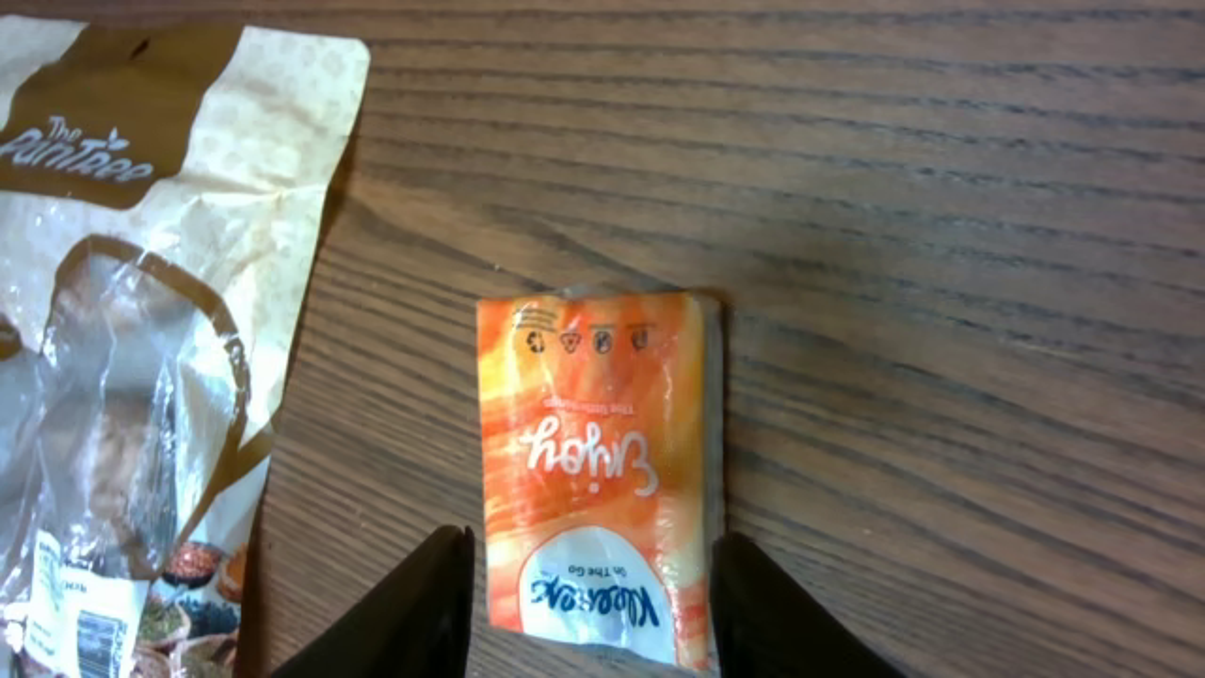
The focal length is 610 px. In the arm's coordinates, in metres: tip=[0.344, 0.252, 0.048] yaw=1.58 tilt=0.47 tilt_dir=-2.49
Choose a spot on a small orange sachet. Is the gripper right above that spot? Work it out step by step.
Small orange sachet: pixel (595, 366)
Where the gripper would land: (633, 509)
Error right in the image ~ -0.008 m
Error up in the image ~ 0.028 m
Image right, in the arm's axes = (cos(yaw), sin(yaw)) = (cos(1.58), sin(1.58)) = (-0.009, 1.000)
Image up, in the arm's axes = (-sin(yaw), cos(yaw)) = (-1.000, -0.009)
Move = error right * image right + error up * image up = -0.008 * (-0.009, 1.000) + 0.028 * (-1.000, -0.009) = (-0.028, -0.008) m
New position = tip + move = (0.344, 0.252) + (-0.028, -0.008) = (0.316, 0.244) m
Distance to move = sqrt((-0.028)**2 + (-0.008)**2) = 0.029 m
Lined up (within 0.02 m)? 0.029 >= 0.02, so no
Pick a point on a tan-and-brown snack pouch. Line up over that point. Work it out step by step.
Tan-and-brown snack pouch: pixel (177, 123)
Where the gripper would land: (633, 509)
Error right in the image ~ -0.135 m
Error up in the image ~ 0.090 m
Image right, in the arm's axes = (cos(yaw), sin(yaw)) = (cos(1.58), sin(1.58)) = (-0.009, 1.000)
Image up, in the arm's axes = (-sin(yaw), cos(yaw)) = (-1.000, -0.009)
Move = error right * image right + error up * image up = -0.135 * (-0.009, 1.000) + 0.090 * (-1.000, -0.009) = (-0.089, -0.136) m
New position = tip + move = (0.344, 0.252) + (-0.089, -0.136) = (0.255, 0.116) m
Distance to move = sqrt((-0.089)**2 + (-0.136)**2) = 0.163 m
Lined up before moving (within 0.02 m)? 0.163 >= 0.02, so no
